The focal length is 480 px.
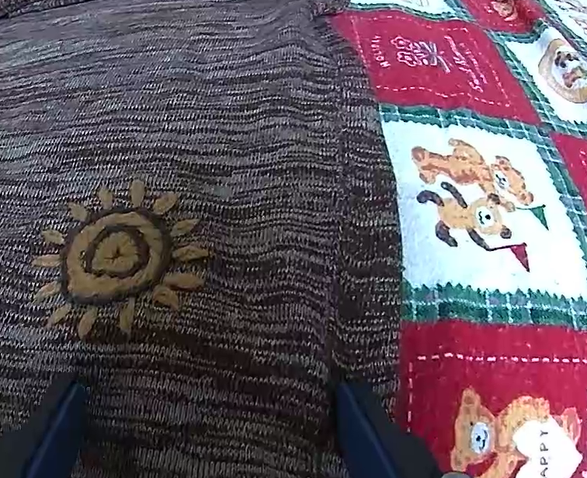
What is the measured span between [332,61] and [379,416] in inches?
6.14

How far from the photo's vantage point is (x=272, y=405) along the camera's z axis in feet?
0.378

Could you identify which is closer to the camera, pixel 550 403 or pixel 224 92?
pixel 550 403

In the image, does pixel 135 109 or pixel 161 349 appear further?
pixel 135 109

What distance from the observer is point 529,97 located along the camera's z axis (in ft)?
0.687

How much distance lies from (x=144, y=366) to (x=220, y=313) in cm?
2.5

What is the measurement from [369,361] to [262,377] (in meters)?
0.029

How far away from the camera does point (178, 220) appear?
146 millimetres

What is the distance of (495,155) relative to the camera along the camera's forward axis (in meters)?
0.180

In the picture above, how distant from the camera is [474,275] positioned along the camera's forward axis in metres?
0.146

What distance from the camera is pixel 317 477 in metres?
0.107

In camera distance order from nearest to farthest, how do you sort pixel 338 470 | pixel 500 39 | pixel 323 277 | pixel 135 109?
pixel 338 470 → pixel 323 277 → pixel 135 109 → pixel 500 39

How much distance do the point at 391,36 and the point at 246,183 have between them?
0.136 meters

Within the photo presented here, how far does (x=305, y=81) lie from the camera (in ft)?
0.621

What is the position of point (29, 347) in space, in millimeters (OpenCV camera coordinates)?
(-74, 31, 118)

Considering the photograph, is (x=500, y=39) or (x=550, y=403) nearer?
(x=550, y=403)

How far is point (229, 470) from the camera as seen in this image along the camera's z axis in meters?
0.106

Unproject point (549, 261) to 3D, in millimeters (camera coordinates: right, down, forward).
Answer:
(91, 7, 151)

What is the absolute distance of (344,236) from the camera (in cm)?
14.6

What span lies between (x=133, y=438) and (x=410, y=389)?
0.075 m

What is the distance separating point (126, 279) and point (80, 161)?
0.059m

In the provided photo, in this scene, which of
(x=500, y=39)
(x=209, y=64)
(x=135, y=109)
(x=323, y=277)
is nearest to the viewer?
(x=323, y=277)

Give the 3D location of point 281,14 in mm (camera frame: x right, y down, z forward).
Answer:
(-2, -115, 227)
